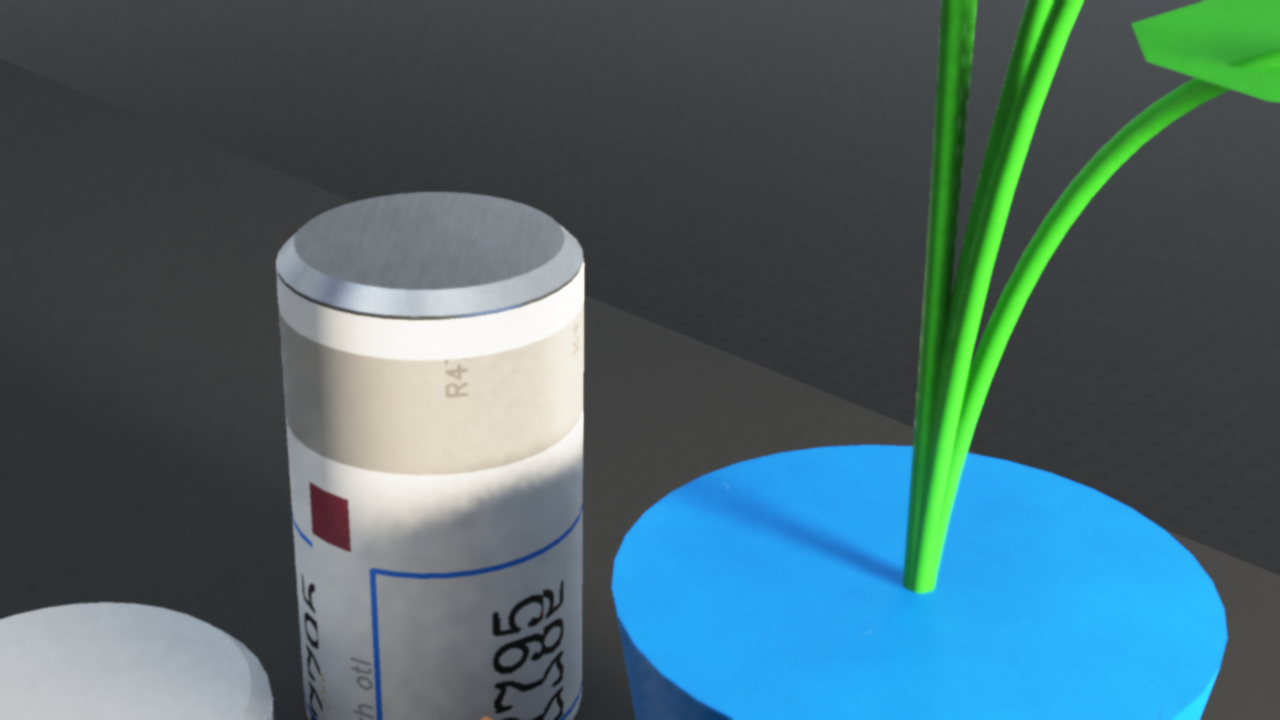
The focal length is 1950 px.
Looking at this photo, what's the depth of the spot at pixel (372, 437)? 40.4 cm
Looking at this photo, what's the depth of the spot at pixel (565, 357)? 41.5 cm
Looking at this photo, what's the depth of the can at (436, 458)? 40.5 cm
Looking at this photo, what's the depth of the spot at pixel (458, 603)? 42.1 cm
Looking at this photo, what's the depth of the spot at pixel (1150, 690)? 31.4 cm
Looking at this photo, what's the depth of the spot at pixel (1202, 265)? 304.0 cm
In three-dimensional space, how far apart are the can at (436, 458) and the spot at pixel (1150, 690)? 15.8 cm
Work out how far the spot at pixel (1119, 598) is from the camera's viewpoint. 34.0 cm
